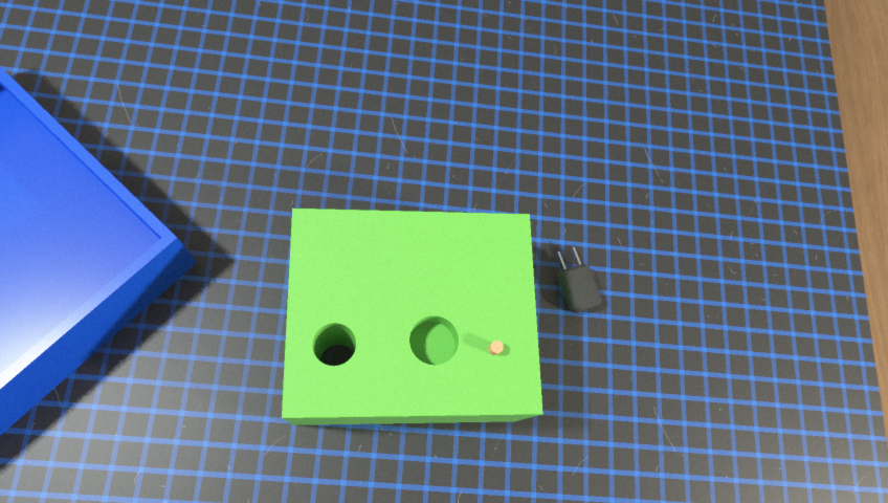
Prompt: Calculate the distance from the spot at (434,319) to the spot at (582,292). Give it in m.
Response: around 0.132 meters

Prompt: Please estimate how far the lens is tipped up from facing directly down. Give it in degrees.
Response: around 19°

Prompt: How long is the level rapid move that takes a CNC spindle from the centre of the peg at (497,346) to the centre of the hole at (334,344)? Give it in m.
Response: around 0.097 meters

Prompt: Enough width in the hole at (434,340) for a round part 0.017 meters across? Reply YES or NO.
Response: YES

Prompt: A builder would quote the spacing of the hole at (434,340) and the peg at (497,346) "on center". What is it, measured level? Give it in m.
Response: around 0.037 meters

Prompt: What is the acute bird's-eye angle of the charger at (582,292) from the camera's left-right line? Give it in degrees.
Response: around 72°

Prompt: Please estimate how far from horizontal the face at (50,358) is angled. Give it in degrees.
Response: around 90°

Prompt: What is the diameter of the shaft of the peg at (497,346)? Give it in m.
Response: around 0.008 meters

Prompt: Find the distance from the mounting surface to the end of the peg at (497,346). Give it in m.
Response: around 0.009 meters

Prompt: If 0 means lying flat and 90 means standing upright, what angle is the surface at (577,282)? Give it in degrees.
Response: around 2°

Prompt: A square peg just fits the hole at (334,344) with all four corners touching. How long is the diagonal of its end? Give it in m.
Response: around 0.026 meters

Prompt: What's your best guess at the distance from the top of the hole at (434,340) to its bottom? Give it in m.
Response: around 0.018 meters

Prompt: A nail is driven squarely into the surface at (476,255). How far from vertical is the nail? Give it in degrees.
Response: around 0°

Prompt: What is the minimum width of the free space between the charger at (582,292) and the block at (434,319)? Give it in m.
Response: around 0.038 meters

